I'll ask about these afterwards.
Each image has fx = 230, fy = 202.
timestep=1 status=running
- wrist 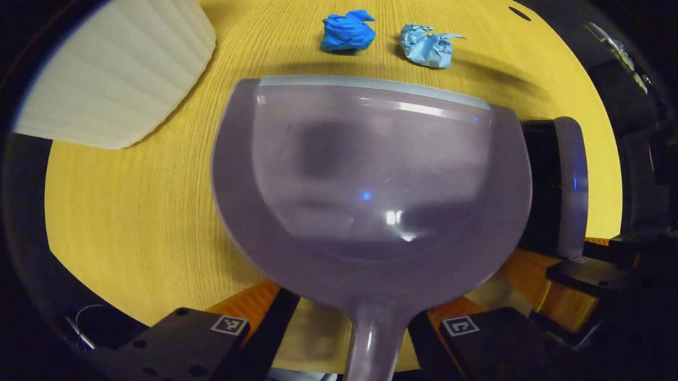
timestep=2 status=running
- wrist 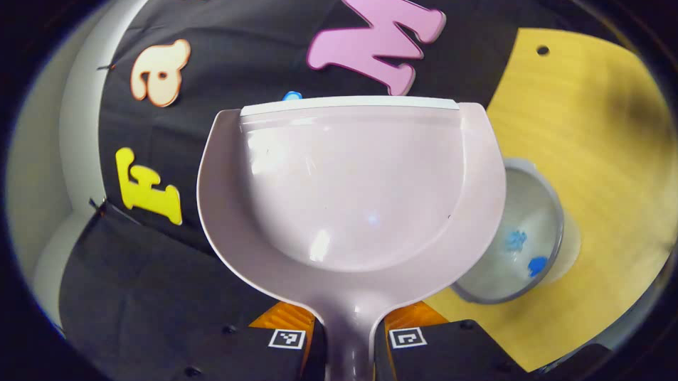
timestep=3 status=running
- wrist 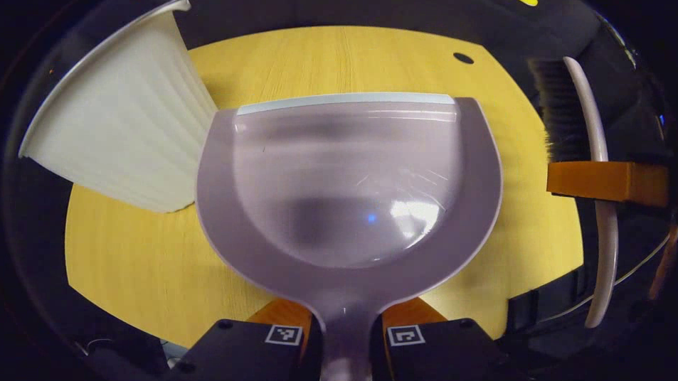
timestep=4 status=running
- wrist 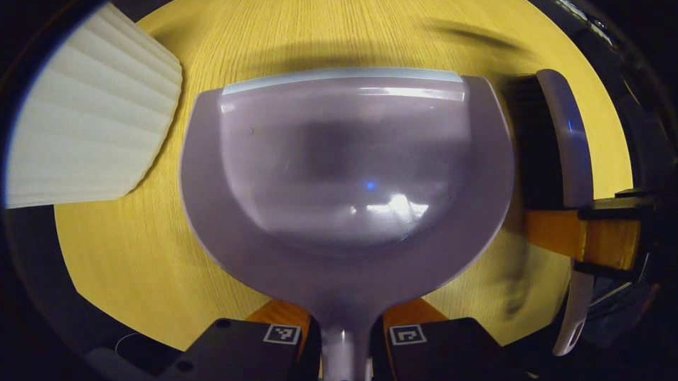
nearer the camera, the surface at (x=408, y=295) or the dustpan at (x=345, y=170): the surface at (x=408, y=295)
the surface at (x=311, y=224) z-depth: 14.3 cm
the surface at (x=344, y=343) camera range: 8.5 cm
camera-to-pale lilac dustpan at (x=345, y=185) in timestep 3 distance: 15.0 cm
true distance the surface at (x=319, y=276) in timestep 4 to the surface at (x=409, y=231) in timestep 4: 6.5 cm
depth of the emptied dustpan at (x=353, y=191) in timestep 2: 14.8 cm
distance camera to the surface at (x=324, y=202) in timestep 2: 14.9 cm
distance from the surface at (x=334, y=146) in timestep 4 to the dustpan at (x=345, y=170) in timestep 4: 2.0 cm
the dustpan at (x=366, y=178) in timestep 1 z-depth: 15.7 cm
